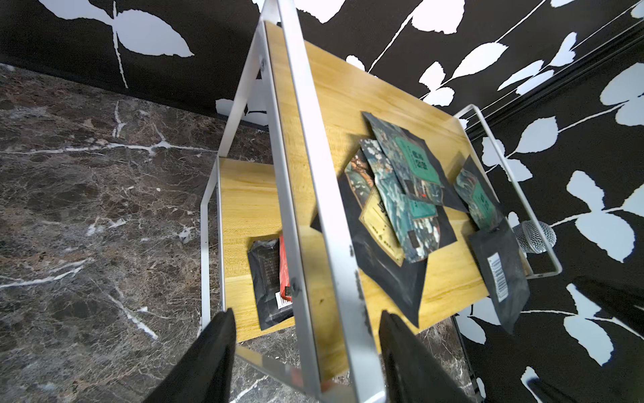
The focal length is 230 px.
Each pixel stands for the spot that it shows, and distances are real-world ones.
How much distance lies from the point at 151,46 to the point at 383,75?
447 mm

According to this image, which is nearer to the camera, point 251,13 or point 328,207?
point 328,207

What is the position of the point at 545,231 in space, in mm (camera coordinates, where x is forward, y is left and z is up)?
(353, -360, -52)

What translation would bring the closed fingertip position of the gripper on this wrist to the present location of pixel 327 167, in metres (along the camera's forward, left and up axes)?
(0.000, -0.005, 0.062)

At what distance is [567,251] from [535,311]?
0.17 meters

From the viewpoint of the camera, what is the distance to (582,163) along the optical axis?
1.818 ft

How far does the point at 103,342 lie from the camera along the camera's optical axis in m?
0.28

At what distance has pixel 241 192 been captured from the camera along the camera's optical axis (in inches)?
11.24

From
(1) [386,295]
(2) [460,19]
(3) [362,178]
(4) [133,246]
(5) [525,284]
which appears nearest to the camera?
(1) [386,295]

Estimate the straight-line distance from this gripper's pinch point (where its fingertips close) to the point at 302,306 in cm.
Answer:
0.9

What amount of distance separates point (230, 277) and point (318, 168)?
0.20m

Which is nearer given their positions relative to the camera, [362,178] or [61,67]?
[362,178]

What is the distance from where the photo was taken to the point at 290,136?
125mm

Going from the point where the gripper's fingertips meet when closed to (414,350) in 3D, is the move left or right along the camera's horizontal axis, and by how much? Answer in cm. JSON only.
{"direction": "right", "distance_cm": 3.1}

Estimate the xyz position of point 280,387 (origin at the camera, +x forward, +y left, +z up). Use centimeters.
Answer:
(37.1, 5.8, -29.5)

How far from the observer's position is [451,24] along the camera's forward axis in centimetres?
42.9

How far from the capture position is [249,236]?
0.886ft

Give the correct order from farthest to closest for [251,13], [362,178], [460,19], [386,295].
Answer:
[460,19], [251,13], [362,178], [386,295]

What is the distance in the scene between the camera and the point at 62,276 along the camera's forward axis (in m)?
0.28

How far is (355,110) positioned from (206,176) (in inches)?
14.04

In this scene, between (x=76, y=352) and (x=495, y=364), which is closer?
(x=76, y=352)

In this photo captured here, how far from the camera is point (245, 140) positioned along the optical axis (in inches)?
20.33

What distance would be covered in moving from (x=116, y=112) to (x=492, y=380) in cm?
111.3

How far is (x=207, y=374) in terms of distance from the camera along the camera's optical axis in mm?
61

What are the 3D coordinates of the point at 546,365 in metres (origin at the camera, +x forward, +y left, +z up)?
(0.576, -0.589, -0.406)

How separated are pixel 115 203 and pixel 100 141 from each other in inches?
4.08

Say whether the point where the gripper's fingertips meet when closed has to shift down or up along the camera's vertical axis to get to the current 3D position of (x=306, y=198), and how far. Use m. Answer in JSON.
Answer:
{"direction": "up", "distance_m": 0.049}
